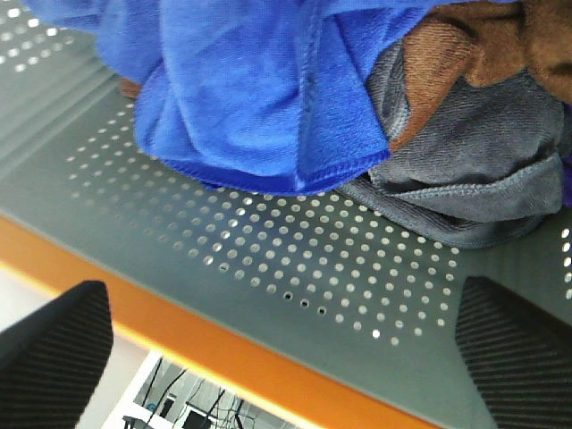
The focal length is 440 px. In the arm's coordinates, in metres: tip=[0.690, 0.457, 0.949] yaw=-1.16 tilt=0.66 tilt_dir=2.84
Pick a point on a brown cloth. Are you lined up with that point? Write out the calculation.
Brown cloth: pixel (483, 46)
Where the gripper would land if lowered vertically: (428, 45)
Gap right in the picture ~ 0.024 m
Gap up in the picture ~ 0.005 m
Picture right, in the arm's axes = (cos(yaw), sin(yaw)) = (cos(-1.16), sin(-1.16)) = (0.399, -0.917)
Picture up, in the arm's axes = (-sin(yaw), cos(yaw)) = (0.917, 0.399)
Move = gap right * picture right + gap up * picture up = 0.024 * (0.399, -0.917) + 0.005 * (0.917, 0.399) = (0.014, -0.020) m
Goal = tip + move = (0.690, 0.457) + (0.014, -0.020) = (0.704, 0.437) m
Distance to move = sqrt(0.014**2 + (-0.020)**2) = 0.024 m
Lined up (within 0.02 m)? 0.024 >= 0.02, so no
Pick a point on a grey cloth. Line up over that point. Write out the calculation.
Grey cloth: pixel (474, 179)
Where the gripper would land if lowered vertically: (428, 45)
Gap right in the picture ~ 0.044 m
Gap up in the picture ~ -0.053 m
Picture right, in the arm's axes = (cos(yaw), sin(yaw)) = (cos(-1.16), sin(-1.16)) = (0.399, -0.917)
Picture up, in the arm's axes = (-sin(yaw), cos(yaw)) = (0.917, 0.399)
Move = gap right * picture right + gap up * picture up = 0.044 * (0.399, -0.917) + (-0.053) * (0.917, 0.399) = (-0.031, -0.061) m
Goal = tip + move = (0.690, 0.457) + (-0.031, -0.061) = (0.659, 0.396) m
Distance to move = sqrt((-0.031)**2 + (-0.061)**2) = 0.068 m
Already lined up (within 0.02 m)? 0.068 >= 0.02, so no
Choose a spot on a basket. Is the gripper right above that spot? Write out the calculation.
Basket: pixel (295, 259)
Where the gripper would land if lowered vertically: (428, 45)
Gap right in the picture ~ -0.031 m
Gap up in the picture ~ -0.112 m
Picture right, in the arm's axes = (cos(yaw), sin(yaw)) = (cos(-1.16), sin(-1.16)) = (0.399, -0.917)
Picture up, in the arm's axes = (-sin(yaw), cos(yaw)) = (0.917, 0.399)
Move = gap right * picture right + gap up * picture up = -0.031 * (0.399, -0.917) + (-0.112) * (0.917, 0.399) = (-0.115, -0.016) m
Goal = tip + move = (0.690, 0.457) + (-0.115, -0.016) = (0.575, 0.441) m
Distance to move = sqrt((-0.115)**2 + (-0.016)**2) = 0.116 m
Lined up (within 0.02 m)? 0.116 >= 0.02, so no
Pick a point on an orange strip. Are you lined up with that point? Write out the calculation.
Orange strip: pixel (206, 335)
Where the gripper would land if lowered vertically: (428, 45)
Gap right in the picture ~ -0.052 m
Gap up in the picture ~ -0.109 m
Picture right, in the arm's axes = (cos(yaw), sin(yaw)) = (cos(-1.16), sin(-1.16)) = (0.399, -0.917)
Picture up, in the arm's axes = (-sin(yaw), cos(yaw)) = (0.917, 0.399)
Move = gap right * picture right + gap up * picture up = -0.052 * (0.399, -0.917) + (-0.109) * (0.917, 0.399) = (-0.121, 0.004) m
Goal = tip + move = (0.690, 0.457) + (-0.121, 0.004) = (0.569, 0.461) m
Distance to move = sqrt((-0.121)**2 + 0.004**2) = 0.121 m
Lined up (within 0.02 m)? 0.121 >= 0.02, so no
